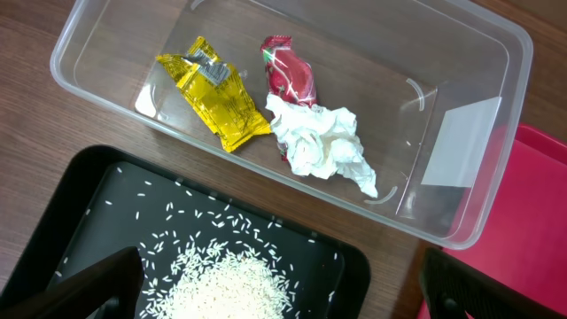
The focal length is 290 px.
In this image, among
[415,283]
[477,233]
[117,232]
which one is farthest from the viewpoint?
[415,283]

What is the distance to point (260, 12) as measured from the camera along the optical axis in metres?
0.308

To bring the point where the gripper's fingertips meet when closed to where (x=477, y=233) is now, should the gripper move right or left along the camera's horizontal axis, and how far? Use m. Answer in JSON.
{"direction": "right", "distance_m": 0.138}

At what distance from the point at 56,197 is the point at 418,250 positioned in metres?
0.338

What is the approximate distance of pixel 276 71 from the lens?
26.3 centimetres

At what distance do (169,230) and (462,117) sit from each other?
0.294 metres

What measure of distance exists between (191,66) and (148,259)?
178 millimetres

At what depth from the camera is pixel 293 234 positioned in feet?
0.928

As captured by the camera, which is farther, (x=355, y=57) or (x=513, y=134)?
(x=355, y=57)

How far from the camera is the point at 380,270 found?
0.962 feet

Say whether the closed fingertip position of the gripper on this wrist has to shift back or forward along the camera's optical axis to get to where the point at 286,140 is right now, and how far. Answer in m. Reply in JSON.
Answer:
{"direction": "forward", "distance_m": 0.155}

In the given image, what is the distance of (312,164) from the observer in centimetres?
25.6

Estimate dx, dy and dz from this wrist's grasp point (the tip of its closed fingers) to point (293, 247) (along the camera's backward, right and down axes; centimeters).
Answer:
(-18.6, 1.1, 5.1)

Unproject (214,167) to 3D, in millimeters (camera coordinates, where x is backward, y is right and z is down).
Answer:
(-285, -68, 7)

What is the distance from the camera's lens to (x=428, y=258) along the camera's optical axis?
0.301ft

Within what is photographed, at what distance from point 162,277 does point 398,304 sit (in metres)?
0.234

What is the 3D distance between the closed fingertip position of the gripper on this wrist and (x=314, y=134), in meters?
0.161

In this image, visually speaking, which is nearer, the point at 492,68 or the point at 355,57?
the point at 492,68

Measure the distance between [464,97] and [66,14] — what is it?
399 mm

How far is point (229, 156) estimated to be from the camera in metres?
0.210

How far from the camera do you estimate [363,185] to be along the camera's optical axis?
0.277m

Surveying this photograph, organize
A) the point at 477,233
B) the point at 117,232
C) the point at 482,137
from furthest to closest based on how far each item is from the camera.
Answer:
the point at 117,232, the point at 482,137, the point at 477,233

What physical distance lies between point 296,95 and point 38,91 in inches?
9.74

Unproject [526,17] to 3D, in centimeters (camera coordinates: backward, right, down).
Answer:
(-35.0, 29.9, -17.6)

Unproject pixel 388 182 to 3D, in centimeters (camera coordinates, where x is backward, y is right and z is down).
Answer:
(-30.3, 11.0, 2.3)

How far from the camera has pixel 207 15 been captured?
11.86 inches

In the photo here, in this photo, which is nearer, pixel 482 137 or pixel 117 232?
pixel 482 137
